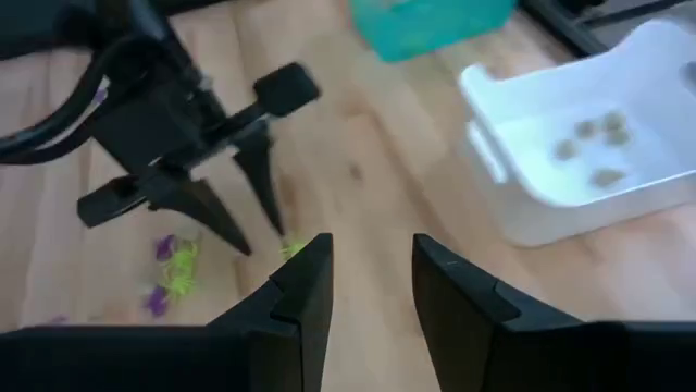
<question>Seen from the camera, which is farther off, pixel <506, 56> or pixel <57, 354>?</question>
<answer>pixel <506, 56></answer>
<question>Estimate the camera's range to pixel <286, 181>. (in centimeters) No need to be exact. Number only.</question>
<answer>33</answer>
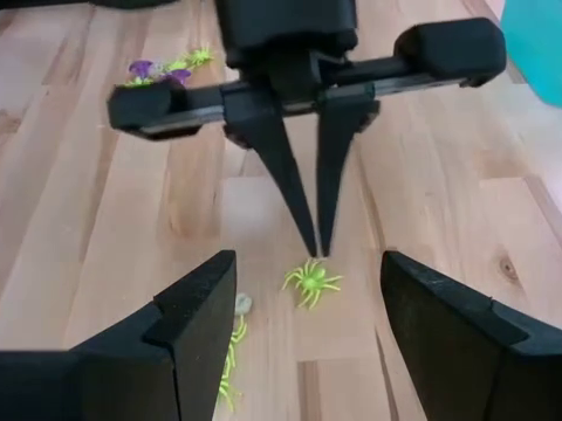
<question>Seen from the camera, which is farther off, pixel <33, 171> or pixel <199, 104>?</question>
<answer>pixel <33, 171></answer>
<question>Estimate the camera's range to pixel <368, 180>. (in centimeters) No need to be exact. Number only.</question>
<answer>26</answer>
